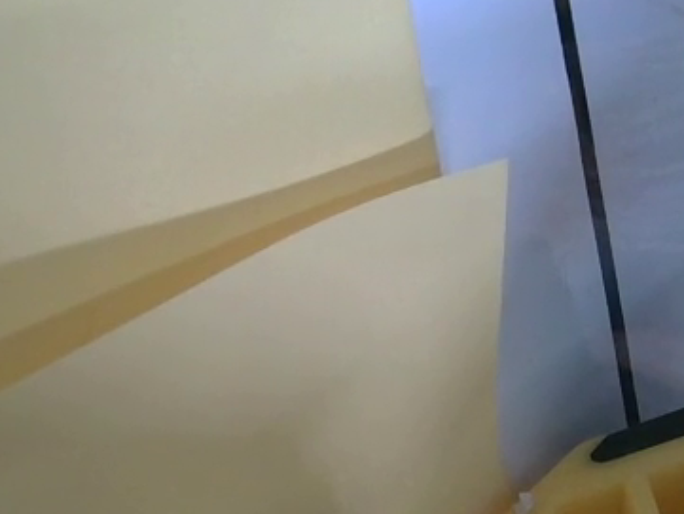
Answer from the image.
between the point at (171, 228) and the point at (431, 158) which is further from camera The point at (431, 158)
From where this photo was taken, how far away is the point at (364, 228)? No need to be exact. 3 inches
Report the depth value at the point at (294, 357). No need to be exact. 3 inches
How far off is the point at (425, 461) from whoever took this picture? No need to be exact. 4 inches
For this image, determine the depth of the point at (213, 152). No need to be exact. 3 inches
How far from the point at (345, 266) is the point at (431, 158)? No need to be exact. 1 inch
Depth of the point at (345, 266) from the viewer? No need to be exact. 3 inches
